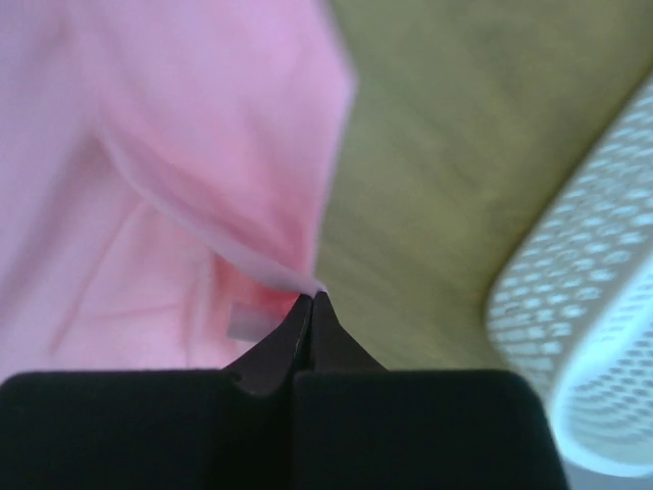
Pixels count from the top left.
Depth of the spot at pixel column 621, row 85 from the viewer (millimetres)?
263 mm.

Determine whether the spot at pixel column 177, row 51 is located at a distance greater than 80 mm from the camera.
Yes.

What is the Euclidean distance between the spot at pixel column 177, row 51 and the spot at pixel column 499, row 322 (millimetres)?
248 mm.

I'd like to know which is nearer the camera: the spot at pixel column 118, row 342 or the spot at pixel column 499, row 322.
The spot at pixel column 118, row 342.

